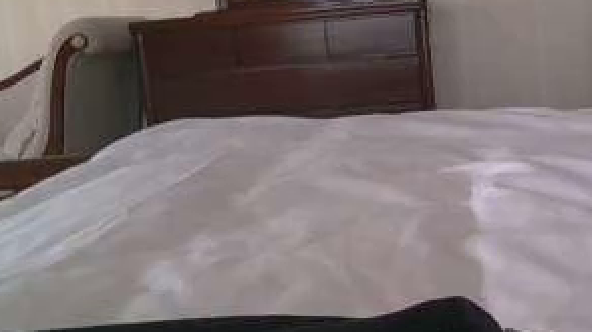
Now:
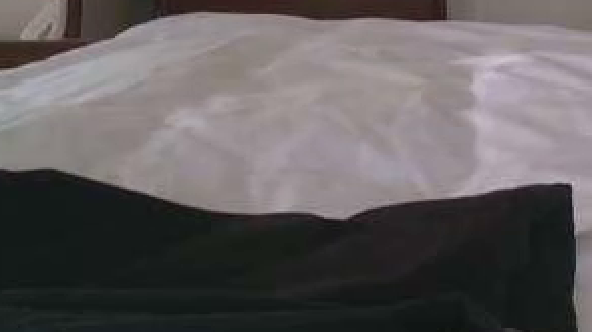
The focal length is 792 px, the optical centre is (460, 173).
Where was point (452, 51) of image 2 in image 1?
[445, 155]
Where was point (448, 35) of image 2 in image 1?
[439, 132]
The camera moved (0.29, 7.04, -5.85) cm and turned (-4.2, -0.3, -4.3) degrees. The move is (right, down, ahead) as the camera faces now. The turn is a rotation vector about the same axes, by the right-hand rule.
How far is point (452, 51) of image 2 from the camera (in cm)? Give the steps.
Same point in image 1: (445, 155)
Lens distortion: small
With the camera's turn undone = (445, 155) rotated by (4.2, 0.3, 4.3) degrees = (453, 96)
Shift in y = 96 - 51 = 45 px
Pixels from centre = 96 - 173 = -77 px
Depth = (focal length * move down - pixels from centre * move ahead) / shift = (792 * 7.04 - (-77) * (-5.85)) / 45 = (5575.68 - 450.45) / 45 = 5125.23 / 45 = 113.9 cm
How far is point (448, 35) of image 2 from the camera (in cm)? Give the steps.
Same point in image 1: (439, 132)
Lens distortion: small
With the camera's turn undone = (439, 132) rotated by (4.2, 0.3, 4.3) degrees = (448, 72)
Shift in y = 72 - 35 = 37 px
Pixels from centre = 72 - 173 = -101 px
Depth = (focal length * move down - pixels from centre * move ahead) / shift = (792 * 7.04 - (-101) * (-5.85)) / 37 = (5575.68 - 590.85) / 37 = 4984.83 / 37 = 134.7 cm
